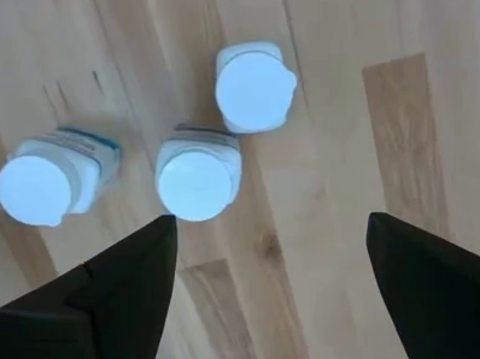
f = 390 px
Question: Does nudging the white cap located at [193, 178] on its right side, as the camera sees it, move it farther or closer, relative to the white bottle located at [59, 170]?
Answer: closer

Question: To shift a digital zoom from framing the white cap located at [193, 178] to framing the white bottle located at [59, 170], which horizontal direction must the view pan in the image, left or right?
Answer: left

